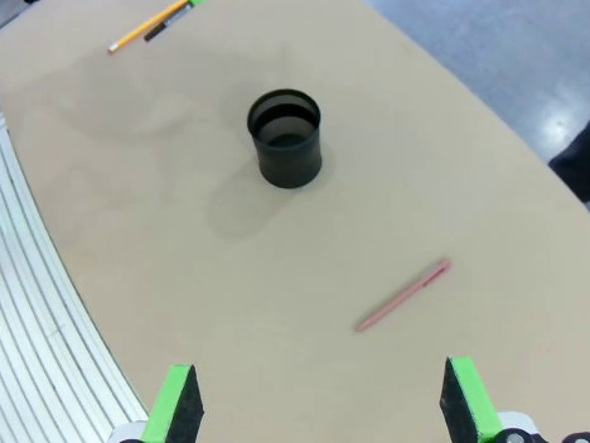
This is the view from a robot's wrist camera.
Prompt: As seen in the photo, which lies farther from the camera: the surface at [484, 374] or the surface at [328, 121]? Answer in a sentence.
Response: The surface at [328, 121] is further away.

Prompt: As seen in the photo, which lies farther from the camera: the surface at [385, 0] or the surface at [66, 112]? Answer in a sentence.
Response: The surface at [385, 0] is further away.

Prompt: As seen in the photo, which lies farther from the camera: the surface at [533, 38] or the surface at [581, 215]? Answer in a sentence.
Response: The surface at [533, 38] is further away.

